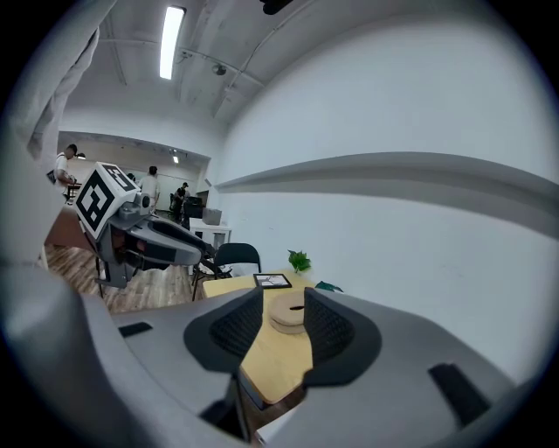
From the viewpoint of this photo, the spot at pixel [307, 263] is 88.0 centimeters away.
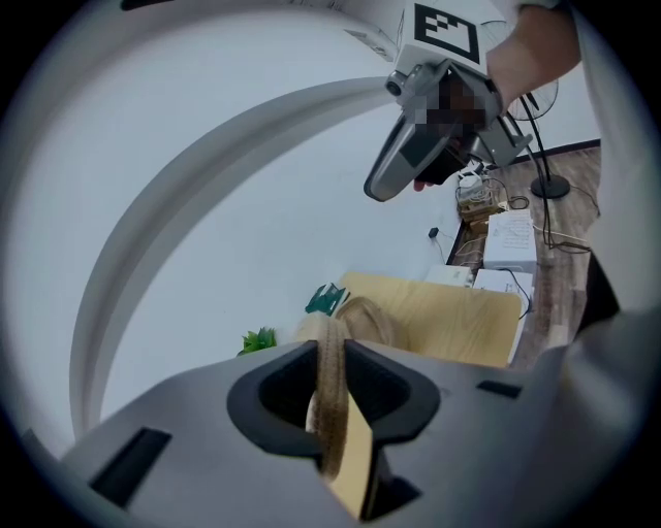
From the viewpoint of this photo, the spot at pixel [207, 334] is 49.5 centimeters away.
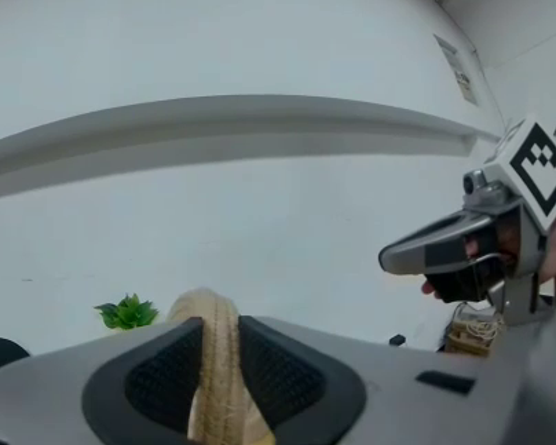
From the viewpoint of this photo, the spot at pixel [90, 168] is 51.8 centimeters away.
